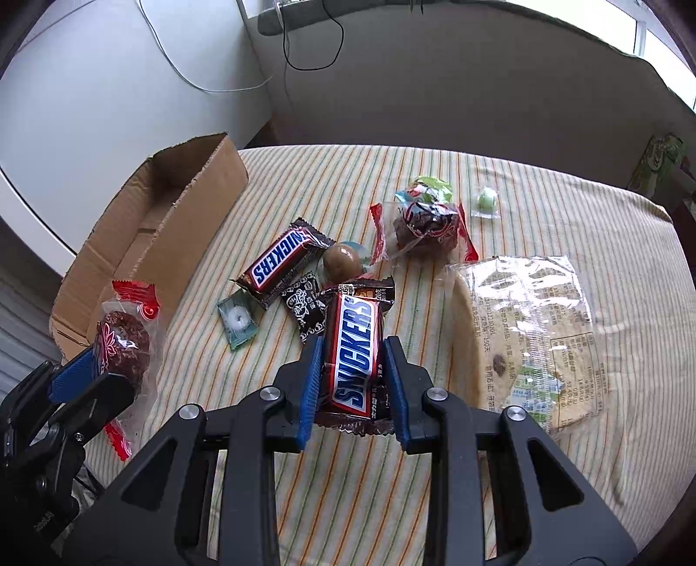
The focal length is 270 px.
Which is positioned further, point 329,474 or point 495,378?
point 329,474

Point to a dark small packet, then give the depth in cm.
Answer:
(305,311), 17.3 cm

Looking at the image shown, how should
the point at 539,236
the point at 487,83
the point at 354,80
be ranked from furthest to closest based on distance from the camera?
1. the point at 354,80
2. the point at 487,83
3. the point at 539,236

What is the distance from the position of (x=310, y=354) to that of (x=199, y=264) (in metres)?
0.178

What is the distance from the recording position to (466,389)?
120mm

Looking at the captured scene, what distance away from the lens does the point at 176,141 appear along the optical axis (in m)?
0.385

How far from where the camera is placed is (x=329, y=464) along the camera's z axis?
12.6cm

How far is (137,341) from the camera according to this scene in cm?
8.5

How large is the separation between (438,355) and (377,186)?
15.6 cm

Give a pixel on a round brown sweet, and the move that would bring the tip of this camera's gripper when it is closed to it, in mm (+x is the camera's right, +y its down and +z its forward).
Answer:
[342, 262], offset (-5, -45, 53)

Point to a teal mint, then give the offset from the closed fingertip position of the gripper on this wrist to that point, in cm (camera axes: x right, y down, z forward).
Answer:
(238,320), offset (-8.1, -0.4, 5.2)

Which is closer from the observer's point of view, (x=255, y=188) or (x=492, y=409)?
(x=492, y=409)

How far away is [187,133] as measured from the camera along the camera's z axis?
404 millimetres

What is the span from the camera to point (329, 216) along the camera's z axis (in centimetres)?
22.5

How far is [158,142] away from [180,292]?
1.154 feet

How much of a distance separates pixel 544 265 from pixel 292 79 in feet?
2.261

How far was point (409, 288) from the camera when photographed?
7.08 inches

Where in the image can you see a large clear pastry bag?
(527,331)

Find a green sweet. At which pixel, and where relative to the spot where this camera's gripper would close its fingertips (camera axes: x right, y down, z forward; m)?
(486,201), offset (0.115, -0.098, 0.070)

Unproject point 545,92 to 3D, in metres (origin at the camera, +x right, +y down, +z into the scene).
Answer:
(0.447, -0.415, 0.377)

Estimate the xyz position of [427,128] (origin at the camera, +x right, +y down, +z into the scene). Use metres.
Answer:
(0.194, -0.364, 0.577)

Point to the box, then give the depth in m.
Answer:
[174, 235], 0.178 m

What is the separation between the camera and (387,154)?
0.260 m
